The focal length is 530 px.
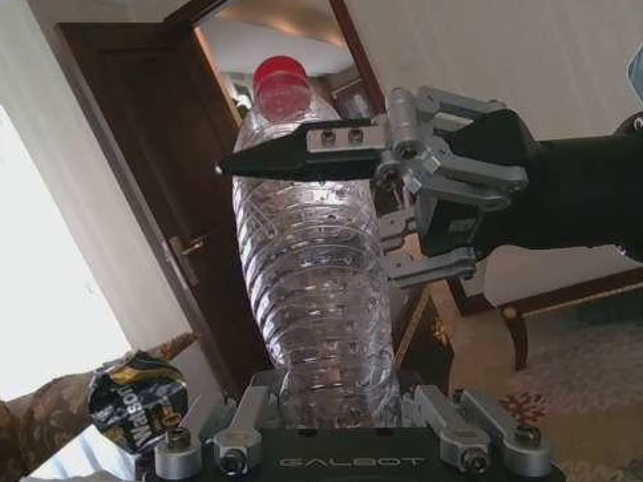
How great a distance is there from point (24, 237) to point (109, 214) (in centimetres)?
73.7

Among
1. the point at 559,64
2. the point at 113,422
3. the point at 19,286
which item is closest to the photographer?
the point at 113,422

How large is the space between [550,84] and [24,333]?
2.69m

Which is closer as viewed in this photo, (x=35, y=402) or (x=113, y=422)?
(x=113, y=422)

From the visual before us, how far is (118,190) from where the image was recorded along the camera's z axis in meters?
2.25

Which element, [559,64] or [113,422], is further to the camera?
[559,64]

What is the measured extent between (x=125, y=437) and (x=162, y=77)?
2288 mm

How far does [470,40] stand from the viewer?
7.519 ft

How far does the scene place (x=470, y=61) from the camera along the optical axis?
91.18 inches

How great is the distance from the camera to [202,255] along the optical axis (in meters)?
2.37

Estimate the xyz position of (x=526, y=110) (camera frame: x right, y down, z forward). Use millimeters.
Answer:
(886, -562, 2300)

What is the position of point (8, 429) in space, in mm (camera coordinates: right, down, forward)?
(-914, 551, 1475)

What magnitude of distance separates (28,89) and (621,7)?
2458 mm

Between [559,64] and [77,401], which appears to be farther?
[559,64]

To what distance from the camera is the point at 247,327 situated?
2481mm

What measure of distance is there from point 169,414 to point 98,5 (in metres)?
2.59

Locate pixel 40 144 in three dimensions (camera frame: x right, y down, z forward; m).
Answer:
(-1.262, -0.436, 2.327)

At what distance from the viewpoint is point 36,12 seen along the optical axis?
2.16 meters

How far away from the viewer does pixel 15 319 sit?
2.50m

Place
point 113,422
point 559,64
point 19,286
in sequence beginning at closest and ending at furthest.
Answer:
point 113,422 → point 559,64 → point 19,286

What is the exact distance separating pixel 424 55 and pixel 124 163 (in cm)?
139.0

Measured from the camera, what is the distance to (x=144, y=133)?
229.0cm

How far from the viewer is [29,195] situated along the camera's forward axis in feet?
9.22
